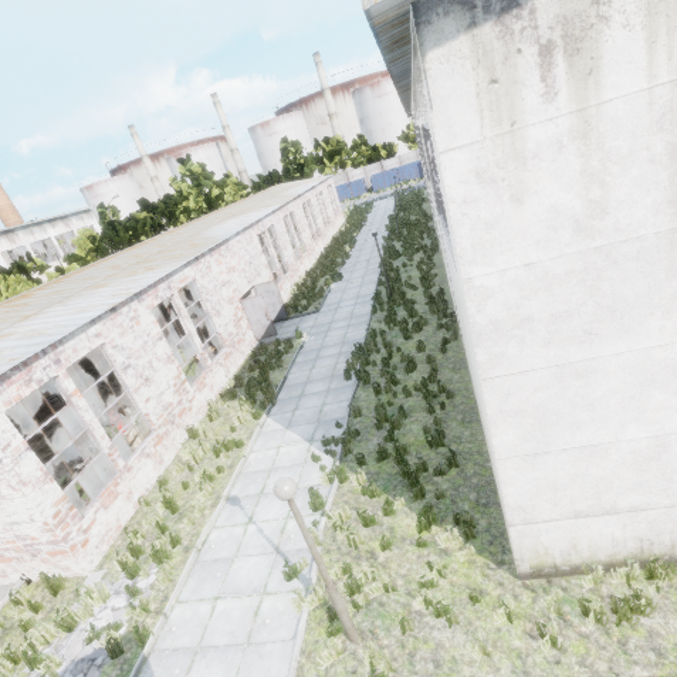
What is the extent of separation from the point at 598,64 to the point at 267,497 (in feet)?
34.2

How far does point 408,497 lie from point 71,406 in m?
8.76

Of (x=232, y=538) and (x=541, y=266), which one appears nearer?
(x=541, y=266)

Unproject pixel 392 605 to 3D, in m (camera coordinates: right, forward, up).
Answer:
(0.95, 7.48, -4.65)

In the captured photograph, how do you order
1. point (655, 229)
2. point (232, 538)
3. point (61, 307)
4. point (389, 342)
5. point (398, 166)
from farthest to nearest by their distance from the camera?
1. point (398, 166)
2. point (389, 342)
3. point (61, 307)
4. point (232, 538)
5. point (655, 229)

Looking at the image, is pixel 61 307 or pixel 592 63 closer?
pixel 592 63

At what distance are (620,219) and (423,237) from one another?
2809 cm

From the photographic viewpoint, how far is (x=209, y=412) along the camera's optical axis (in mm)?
17080

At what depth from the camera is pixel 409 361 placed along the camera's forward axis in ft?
51.4

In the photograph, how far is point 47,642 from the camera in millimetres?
8928

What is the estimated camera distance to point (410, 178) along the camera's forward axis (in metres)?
69.9

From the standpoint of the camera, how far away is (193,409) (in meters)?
16.4

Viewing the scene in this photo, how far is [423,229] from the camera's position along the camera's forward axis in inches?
1394

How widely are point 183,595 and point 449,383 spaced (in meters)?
8.95

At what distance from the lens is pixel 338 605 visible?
265 inches

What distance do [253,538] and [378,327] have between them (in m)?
11.6

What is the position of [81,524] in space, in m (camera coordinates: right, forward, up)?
(-6.20, 10.82, -4.53)

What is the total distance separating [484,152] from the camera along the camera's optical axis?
4.81 m

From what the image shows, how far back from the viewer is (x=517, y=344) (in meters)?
5.56

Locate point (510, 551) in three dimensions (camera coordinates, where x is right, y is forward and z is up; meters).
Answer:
(3.09, 7.74, -3.83)

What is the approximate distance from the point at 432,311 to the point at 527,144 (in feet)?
47.7

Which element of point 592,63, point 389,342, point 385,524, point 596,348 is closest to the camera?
point 592,63

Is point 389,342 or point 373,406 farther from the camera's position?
point 389,342
